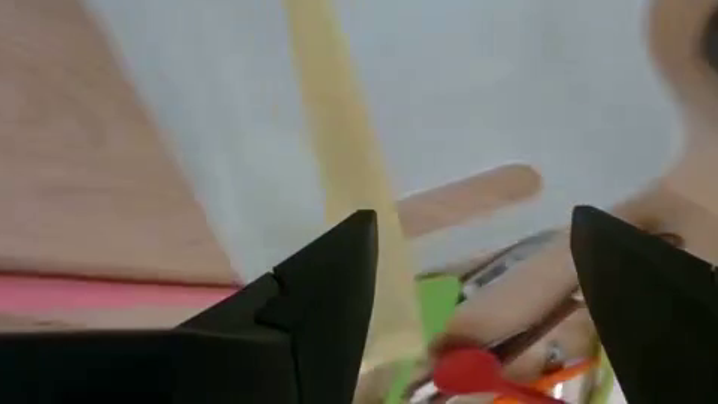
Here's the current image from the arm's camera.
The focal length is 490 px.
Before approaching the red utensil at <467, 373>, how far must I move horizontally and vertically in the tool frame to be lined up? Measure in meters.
It's 0.018 meters right and 0.212 meters down in the gripper's frame.

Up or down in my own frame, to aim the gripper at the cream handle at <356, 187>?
It's down in the gripper's frame.

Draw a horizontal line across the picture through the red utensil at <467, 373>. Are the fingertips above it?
Yes.

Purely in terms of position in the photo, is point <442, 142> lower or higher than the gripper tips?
In the photo, point <442, 142> appears higher than the gripper tips.

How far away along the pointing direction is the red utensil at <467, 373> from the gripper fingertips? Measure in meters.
About 0.164 meters.

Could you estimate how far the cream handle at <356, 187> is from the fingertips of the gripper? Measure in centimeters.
It's 12.1 centimeters.

